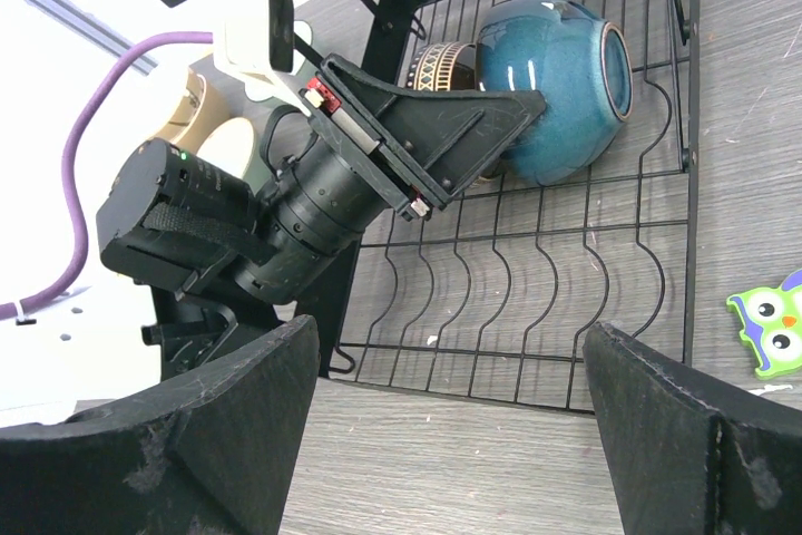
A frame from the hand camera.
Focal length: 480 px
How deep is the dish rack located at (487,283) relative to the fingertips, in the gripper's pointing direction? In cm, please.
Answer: 16 cm
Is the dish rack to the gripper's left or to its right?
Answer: Right
